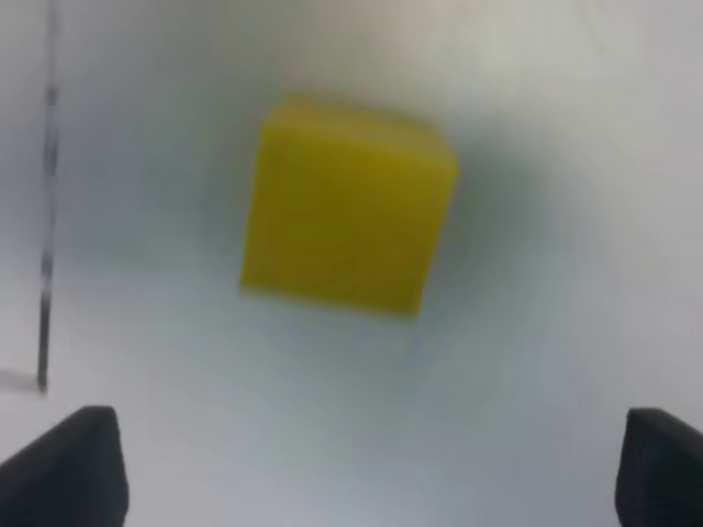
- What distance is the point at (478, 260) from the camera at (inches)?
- 8.1 in.
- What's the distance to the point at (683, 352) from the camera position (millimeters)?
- Somewhere near 218 mm.
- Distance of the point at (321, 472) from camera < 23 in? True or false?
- True
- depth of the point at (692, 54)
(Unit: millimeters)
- Maybe 177 mm.
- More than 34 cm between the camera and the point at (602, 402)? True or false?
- False
